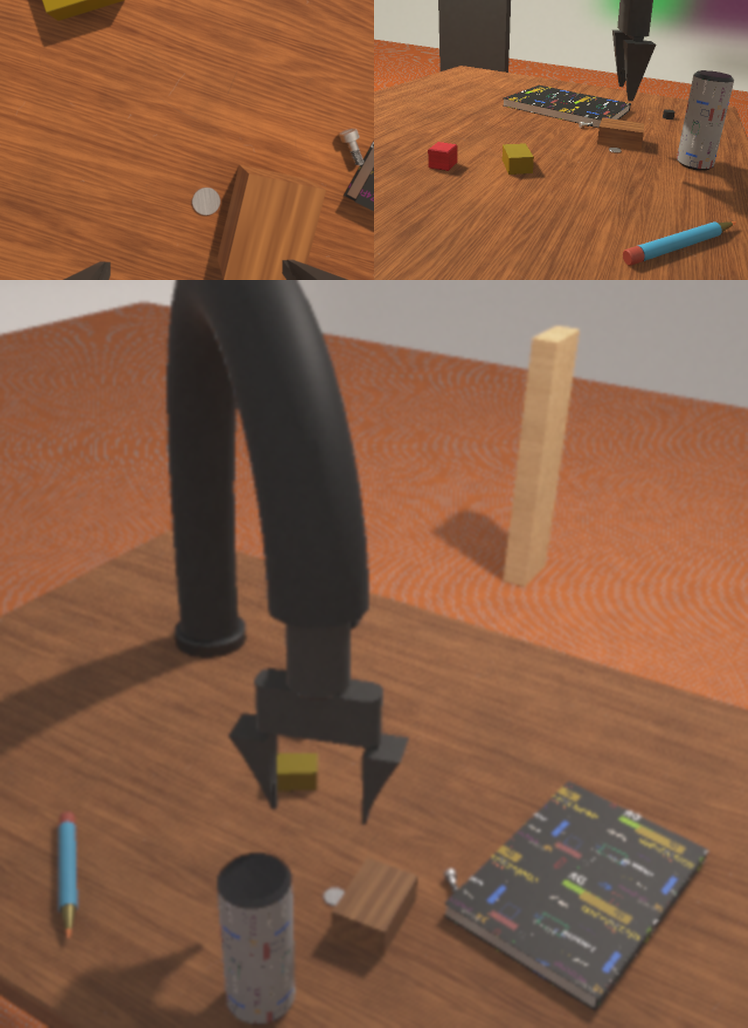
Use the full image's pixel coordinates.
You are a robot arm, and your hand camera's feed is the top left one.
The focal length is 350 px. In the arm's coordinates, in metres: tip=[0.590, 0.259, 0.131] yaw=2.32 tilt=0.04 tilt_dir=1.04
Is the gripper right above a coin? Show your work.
Coin: at (206, 201)
Where the gripper would land: (185, 202)
Error right in the picture ≈ 0.014 m
Error up in the picture ≈ 0.001 m
Picture right, in the arm's axes = (cos(yaw), sin(yaw)) = (cos(2.32), sin(2.32)) = (-0.681, 0.732)
Picture up, in the arm's axes = (-sin(yaw), cos(yaw)) = (-0.732, -0.681)
Move = error right × picture right + error up × picture up = 0.014 × (-0.681, 0.732) + 0.001 × (-0.732, -0.681) = (-0.010, 0.010) m
Target = tip + move = (0.590, 0.259) + (-0.010, 0.010) = (0.580, 0.269) m
Distance to move = √((-0.010)² + 0.010²) = 0.014 m
Lined up (within 0.02 m)? 0.014 < 0.02, so yes
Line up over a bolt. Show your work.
Bolt: at (352, 144)
Where the gripper would land: (185, 202)
Error right in the picture ≈ 0.111 m
Error up in the picture ≈ 0.040 m
Picture right, in the arm's axes = (cos(yaw), sin(yaw)) = (cos(2.32), sin(2.32)) = (-0.681, 0.732)
Picture up, in the arm's axes = (-sin(yaw), cos(yaw)) = (-0.732, -0.681)
Move = error right × picture right + error up × picture up = 0.111 × (-0.681, 0.732) + 0.040 × (-0.732, -0.681) = (-0.105, 0.054) m
Target = tip + move = (0.590, 0.259) + (-0.105, 0.054) = (0.485, 0.313) m
Distance to move = √((-0.105)² + 0.054²) = 0.118 m
Lined up to begin with (within 0.02 m)? 0.118 ≥ 0.02, so no
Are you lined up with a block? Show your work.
Block: at (268, 224)
Where the gripper would land: (185, 202)
Error right in the picture ≈ 0.049 m
Error up in the picture ≈ -0.006 m
Picture right, in the arm's axes = (cos(yaw), sin(yaw)) = (cos(2.32), sin(2.32)) = (-0.681, 0.732)
Picture up, in the arm's axes = (-sin(yaw), cos(yaw)) = (-0.732, -0.681)
Move = error right × picture right + error up × picture up = 0.049 × (-0.681, 0.732) + (-0.006) × (-0.732, -0.681) = (-0.029, 0.040) m
Target = tip + move = (0.590, 0.259) + (-0.029, 0.040) = (0.561, 0.299) m
Distance to move = √((-0.029)² + 0.040²) = 0.049 m
Lined up (within 0.02 m)? 0.049 ≥ 0.02, so no
